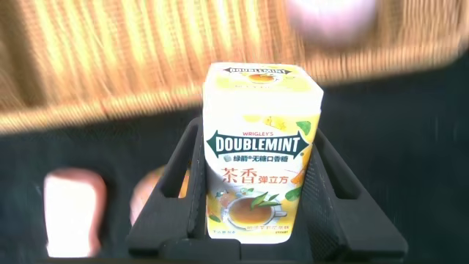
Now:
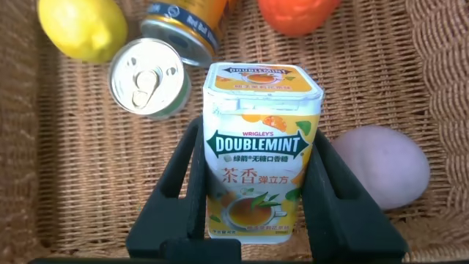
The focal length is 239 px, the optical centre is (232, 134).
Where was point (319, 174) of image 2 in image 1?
on the gripper
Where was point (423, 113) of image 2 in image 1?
out of view
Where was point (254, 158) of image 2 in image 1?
moved
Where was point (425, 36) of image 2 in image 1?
out of view
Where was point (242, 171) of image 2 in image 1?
moved
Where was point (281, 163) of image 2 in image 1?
moved
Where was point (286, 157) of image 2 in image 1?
moved
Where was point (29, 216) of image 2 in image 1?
[9, 82]
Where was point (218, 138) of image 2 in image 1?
moved
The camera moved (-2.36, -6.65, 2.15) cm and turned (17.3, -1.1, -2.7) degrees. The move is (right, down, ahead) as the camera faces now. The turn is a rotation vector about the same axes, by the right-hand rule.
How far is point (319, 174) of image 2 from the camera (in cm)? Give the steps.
Match in image 1: it moves with the camera, so can't triangulate
Depth by eye: about 9.5 cm
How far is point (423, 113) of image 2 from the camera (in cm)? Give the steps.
Match in image 1: out of view, so can't triangulate
Depth by eye: about 21.9 cm
